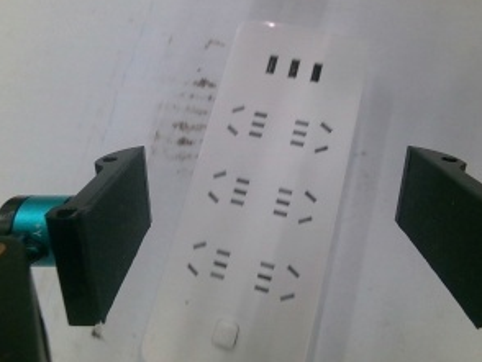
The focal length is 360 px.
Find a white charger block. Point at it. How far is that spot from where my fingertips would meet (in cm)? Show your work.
Where the fingertips would meet: at (273, 189), depth ≈ 11.4 cm
White charger block: at (233, 313), depth ≈ 18.9 cm
Ahead = object depth - fingertip depth = 18.9 - 11.4 = 7.5 cm
Right of the fingertips ≈ -1.5 cm
Down from the fingertips ≈ 7.1 cm
Straight-line distance = √(ahead² + right² + down²) = √(7.5² + (-1.5)² + 7.1²) = 10.4 cm
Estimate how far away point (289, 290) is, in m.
0.19
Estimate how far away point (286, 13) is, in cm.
26.2
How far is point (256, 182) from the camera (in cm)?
20.5
